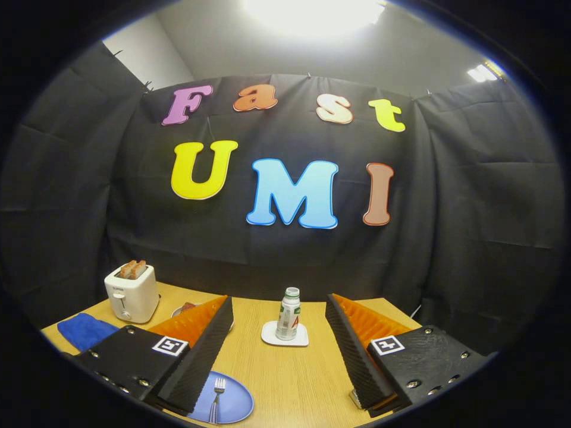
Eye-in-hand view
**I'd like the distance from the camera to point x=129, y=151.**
20in

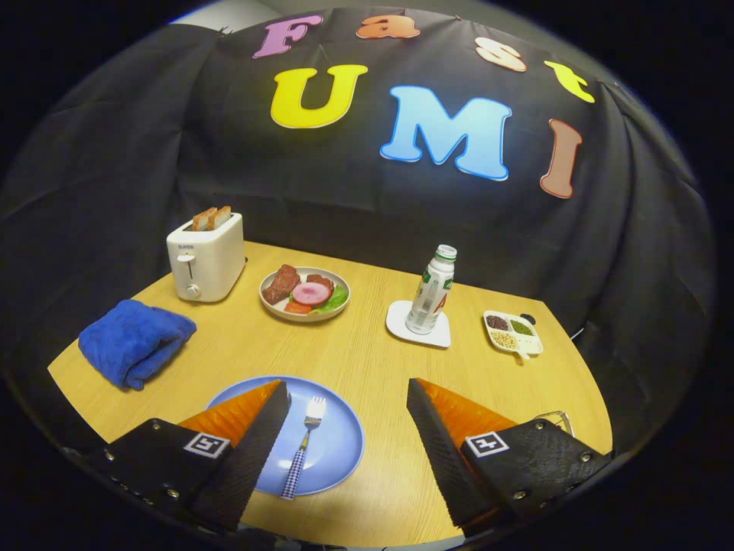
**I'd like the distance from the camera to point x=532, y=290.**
27in

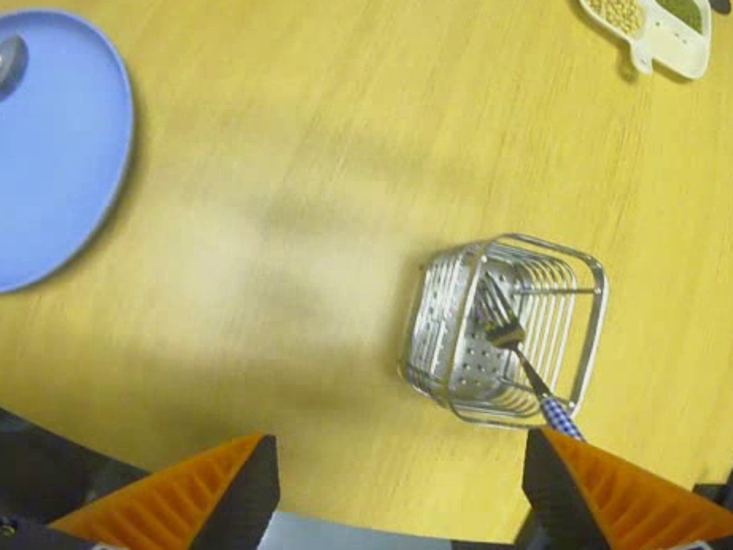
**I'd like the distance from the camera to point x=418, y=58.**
13in

